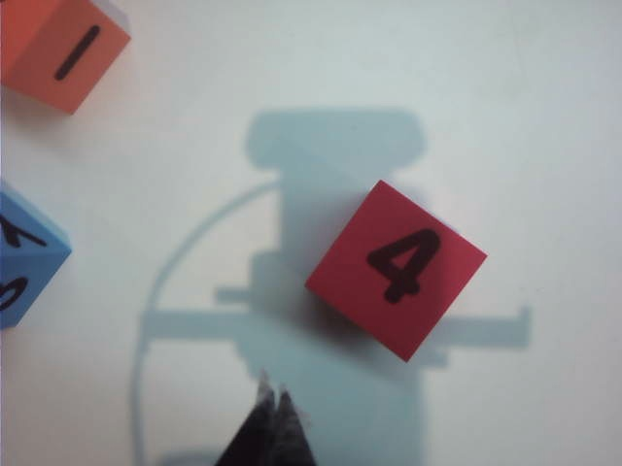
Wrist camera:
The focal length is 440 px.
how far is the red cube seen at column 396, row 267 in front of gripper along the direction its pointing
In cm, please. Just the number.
7.6

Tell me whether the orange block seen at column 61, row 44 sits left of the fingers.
Yep.

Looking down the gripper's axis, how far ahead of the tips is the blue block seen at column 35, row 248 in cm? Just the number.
10.7

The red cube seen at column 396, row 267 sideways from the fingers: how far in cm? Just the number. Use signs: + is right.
+3.8

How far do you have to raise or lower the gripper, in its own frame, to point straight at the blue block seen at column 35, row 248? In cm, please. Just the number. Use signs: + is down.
+3.3

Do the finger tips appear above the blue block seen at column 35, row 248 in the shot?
Nope.

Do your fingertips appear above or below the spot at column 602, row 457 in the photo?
Above.

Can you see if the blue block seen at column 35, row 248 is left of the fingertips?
Yep.

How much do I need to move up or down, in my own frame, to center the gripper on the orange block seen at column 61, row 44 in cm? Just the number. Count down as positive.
-5.1

